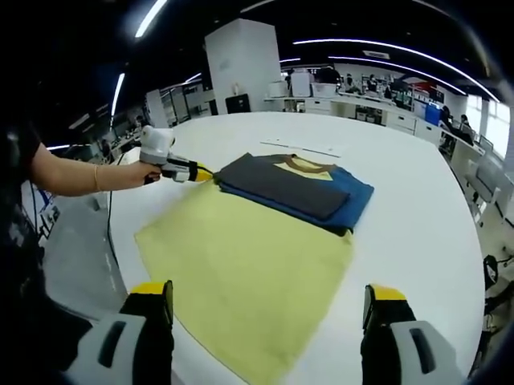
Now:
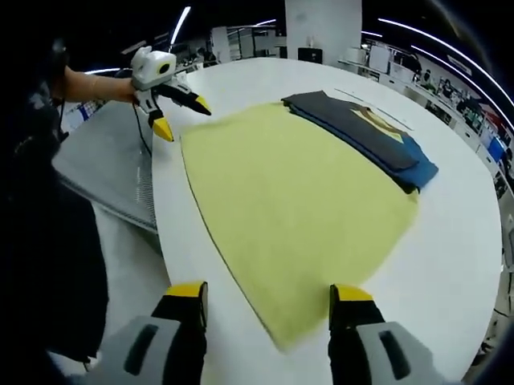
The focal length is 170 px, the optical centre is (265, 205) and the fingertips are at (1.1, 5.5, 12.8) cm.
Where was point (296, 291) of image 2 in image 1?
[261, 353]
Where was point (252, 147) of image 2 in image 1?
[195, 242]
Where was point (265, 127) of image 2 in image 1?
[202, 215]
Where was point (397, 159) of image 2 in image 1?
[325, 205]
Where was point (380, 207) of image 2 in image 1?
[313, 264]
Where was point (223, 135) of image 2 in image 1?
[169, 233]
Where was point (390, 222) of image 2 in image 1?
[326, 274]
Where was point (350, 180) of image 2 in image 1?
[282, 250]
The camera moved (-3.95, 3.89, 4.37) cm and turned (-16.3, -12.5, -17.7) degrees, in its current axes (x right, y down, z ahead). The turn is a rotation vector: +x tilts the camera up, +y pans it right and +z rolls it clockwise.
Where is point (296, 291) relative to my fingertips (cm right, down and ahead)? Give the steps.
Same point in image 1: (261, 353)
Lens distortion: too large to triangulate
Estimated depth ≈ 12.4 cm
Right of the camera ≈ 2.5 cm
Down from the camera ≈ 7.0 cm
Offset = (right, down, depth) - fingertips = (2.5, 7.0, 12.4) - (1.1, 5.5, 12.8) = (1.4, 1.5, -0.4) cm
Between the fingers? maybe
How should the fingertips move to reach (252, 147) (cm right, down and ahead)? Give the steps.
Same point in image 1: (195, 242)
Lens distortion: too large to triangulate
Estimated depth ≈ 23.6 cm
Right of the camera ≈ -1.8 cm
Down from the camera ≈ -8.4 cm
Offset = (right, down, depth) - fingertips = (-1.8, -8.4, 23.6) - (1.1, 5.5, 12.8) = (-2.9, -13.9, 10.8) cm
Between the fingers? no
